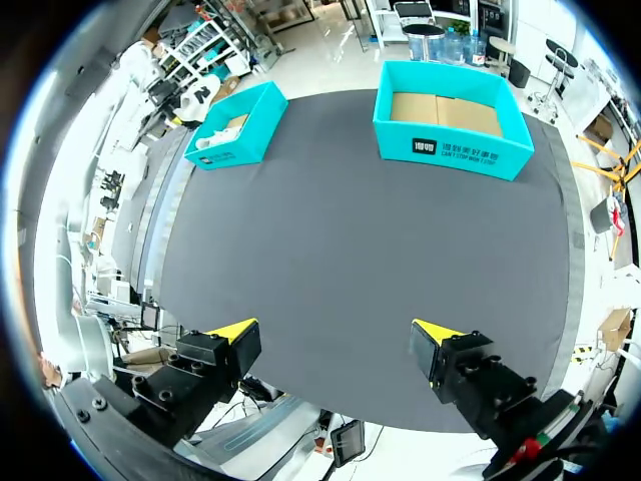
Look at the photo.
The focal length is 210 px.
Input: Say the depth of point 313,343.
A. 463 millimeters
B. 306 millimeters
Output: A
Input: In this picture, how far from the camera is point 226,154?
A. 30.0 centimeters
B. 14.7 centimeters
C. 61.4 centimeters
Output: C
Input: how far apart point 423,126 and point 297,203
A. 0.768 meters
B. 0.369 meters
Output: B
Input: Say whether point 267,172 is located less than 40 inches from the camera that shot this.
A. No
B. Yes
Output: B
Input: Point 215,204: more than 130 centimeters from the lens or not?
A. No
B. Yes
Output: A
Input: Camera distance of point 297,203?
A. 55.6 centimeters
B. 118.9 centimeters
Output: A
